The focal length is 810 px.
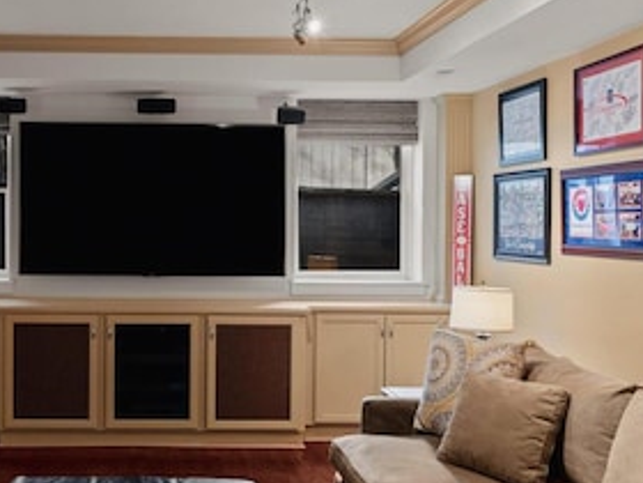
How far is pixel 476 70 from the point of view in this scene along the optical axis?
471 centimetres

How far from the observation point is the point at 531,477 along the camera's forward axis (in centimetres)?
321

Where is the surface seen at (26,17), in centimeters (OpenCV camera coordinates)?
(-158, -121, 412)

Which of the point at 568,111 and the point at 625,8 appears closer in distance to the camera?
the point at 625,8

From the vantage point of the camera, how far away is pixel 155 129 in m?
5.29

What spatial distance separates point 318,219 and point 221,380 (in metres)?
1.42

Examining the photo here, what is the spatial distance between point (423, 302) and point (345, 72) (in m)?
1.69

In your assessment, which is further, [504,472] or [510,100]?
[510,100]

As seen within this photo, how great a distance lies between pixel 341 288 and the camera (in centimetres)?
584

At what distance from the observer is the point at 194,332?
5.08m

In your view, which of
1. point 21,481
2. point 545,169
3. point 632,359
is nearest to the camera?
point 21,481

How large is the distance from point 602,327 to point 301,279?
221cm

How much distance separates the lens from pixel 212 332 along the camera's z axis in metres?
5.09

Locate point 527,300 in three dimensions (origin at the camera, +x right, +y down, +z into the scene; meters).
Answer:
(1.10, 0.32, 4.86)

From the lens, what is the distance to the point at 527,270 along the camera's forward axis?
485cm

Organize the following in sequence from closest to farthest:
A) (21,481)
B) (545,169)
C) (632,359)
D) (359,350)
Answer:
(21,481) < (632,359) < (545,169) < (359,350)

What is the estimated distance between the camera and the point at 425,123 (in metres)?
5.87

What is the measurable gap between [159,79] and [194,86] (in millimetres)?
274

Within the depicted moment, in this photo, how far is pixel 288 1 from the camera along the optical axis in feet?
13.3

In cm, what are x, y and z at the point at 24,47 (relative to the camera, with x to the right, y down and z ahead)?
(-178, -117, 461)

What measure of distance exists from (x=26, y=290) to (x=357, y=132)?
2.54 meters

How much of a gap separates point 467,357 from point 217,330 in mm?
1780

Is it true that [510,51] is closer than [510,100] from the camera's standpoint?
Yes
